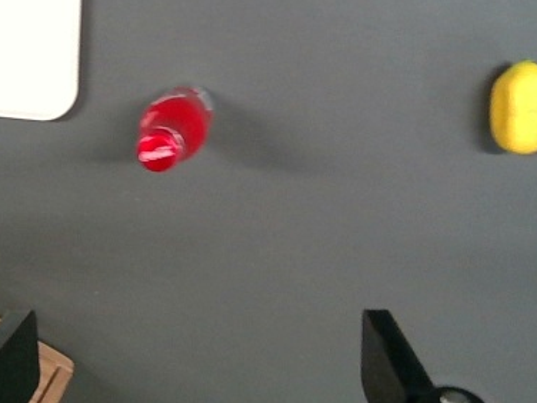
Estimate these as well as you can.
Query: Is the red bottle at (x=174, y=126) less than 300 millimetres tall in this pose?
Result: yes
